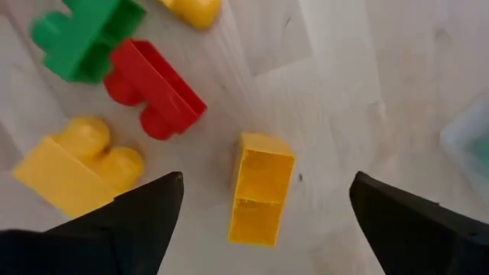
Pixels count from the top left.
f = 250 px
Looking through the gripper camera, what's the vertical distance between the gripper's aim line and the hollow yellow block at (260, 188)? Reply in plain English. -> 30 mm down.
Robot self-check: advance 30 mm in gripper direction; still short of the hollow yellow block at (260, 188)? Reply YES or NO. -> YES.
